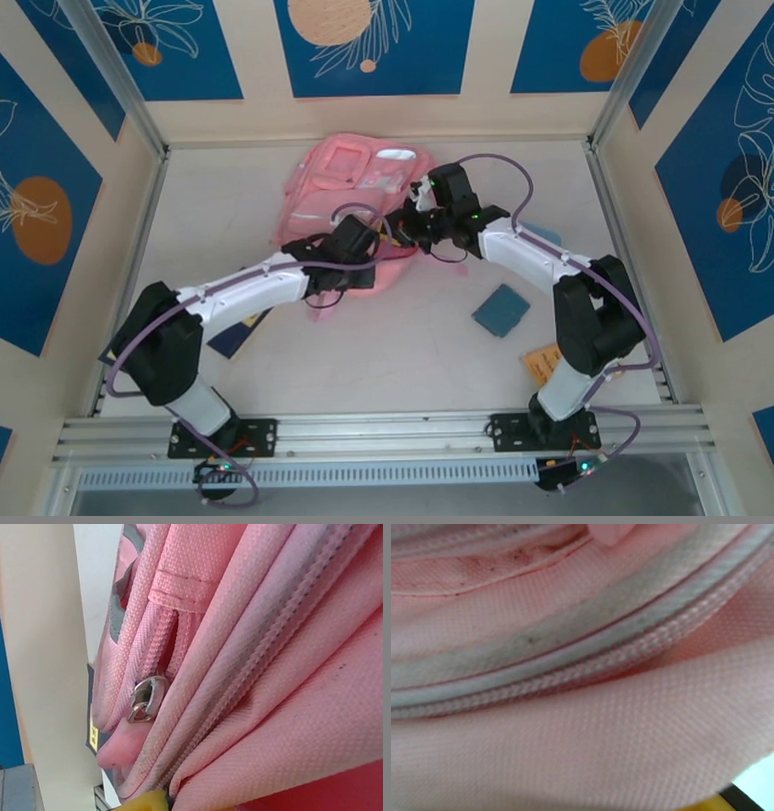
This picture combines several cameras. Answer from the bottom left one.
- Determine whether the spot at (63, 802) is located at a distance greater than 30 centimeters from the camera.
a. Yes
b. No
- a. Yes
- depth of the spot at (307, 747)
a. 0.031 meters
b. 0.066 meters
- b. 0.066 meters
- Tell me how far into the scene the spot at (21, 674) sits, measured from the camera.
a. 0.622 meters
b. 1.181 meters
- a. 0.622 meters
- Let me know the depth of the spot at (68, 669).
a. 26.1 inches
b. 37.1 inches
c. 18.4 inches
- a. 26.1 inches
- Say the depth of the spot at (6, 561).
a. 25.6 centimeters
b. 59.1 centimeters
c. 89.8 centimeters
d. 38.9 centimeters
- b. 59.1 centimeters
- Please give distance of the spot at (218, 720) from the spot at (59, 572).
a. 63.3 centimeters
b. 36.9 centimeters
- a. 63.3 centimeters
